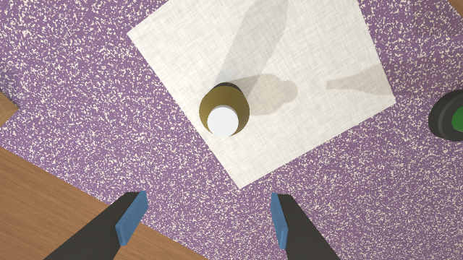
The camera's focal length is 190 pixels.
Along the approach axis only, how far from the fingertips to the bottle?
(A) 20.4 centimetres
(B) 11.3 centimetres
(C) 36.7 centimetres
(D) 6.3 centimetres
B
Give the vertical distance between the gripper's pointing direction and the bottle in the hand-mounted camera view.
Up 0.6 centimetres.
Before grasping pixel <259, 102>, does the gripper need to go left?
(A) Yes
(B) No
B
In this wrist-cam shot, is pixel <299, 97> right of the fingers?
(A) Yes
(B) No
A
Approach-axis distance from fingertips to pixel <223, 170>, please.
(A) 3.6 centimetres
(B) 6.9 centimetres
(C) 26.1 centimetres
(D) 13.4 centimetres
C
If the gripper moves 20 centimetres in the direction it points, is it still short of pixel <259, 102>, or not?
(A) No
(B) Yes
B
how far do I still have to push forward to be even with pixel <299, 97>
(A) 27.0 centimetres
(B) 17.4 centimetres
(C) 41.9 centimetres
A
